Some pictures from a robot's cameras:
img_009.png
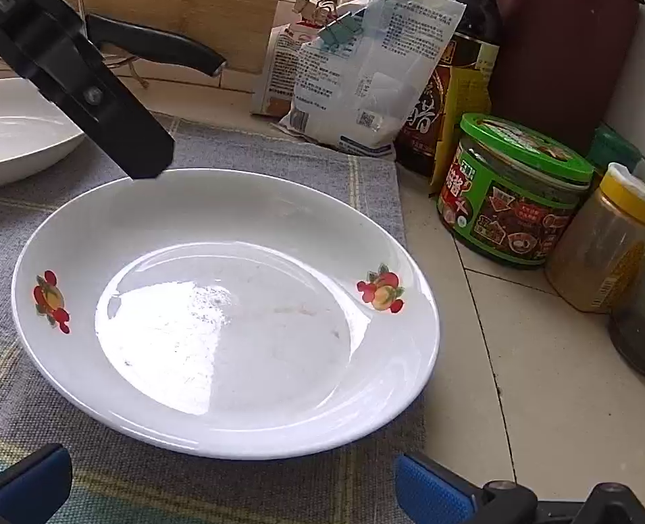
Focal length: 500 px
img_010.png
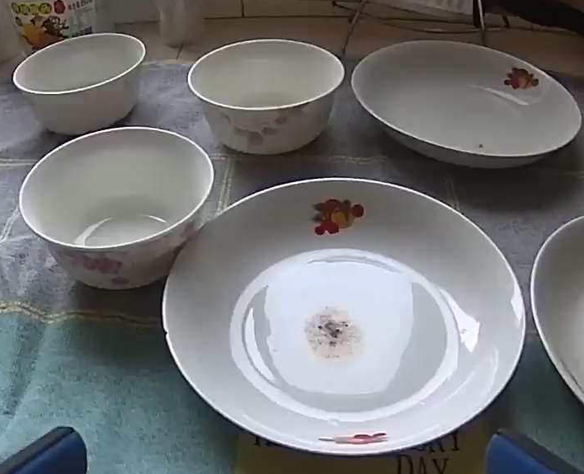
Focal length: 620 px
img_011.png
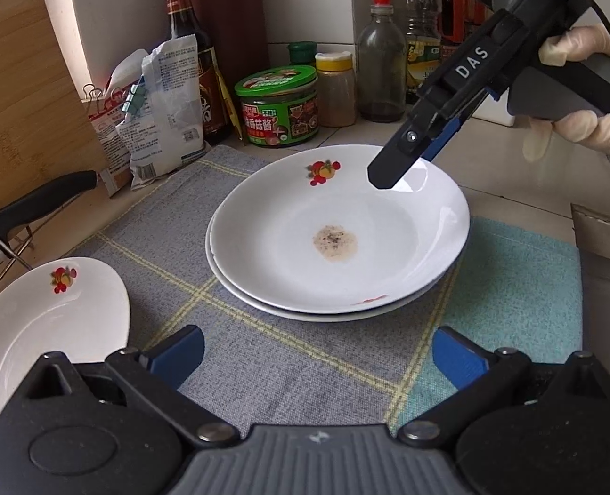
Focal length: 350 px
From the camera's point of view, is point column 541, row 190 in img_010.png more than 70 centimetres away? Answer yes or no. no
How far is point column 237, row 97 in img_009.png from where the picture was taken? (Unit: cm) roughly 48.1 centimetres
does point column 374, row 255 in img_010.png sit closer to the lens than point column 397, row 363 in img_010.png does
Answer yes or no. no
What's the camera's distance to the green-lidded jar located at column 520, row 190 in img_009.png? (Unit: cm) roughly 30.3 centimetres
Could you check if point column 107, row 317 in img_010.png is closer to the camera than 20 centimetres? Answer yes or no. no
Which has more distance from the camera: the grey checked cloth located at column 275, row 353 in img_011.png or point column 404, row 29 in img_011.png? point column 404, row 29 in img_011.png
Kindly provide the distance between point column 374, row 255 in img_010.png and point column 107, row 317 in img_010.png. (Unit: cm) roughly 15.4 centimetres
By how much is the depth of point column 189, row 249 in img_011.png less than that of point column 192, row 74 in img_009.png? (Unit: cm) 20.0 centimetres
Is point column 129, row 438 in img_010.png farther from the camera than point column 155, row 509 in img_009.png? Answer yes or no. yes
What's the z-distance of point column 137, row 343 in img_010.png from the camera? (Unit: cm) roughly 31.2 centimetres
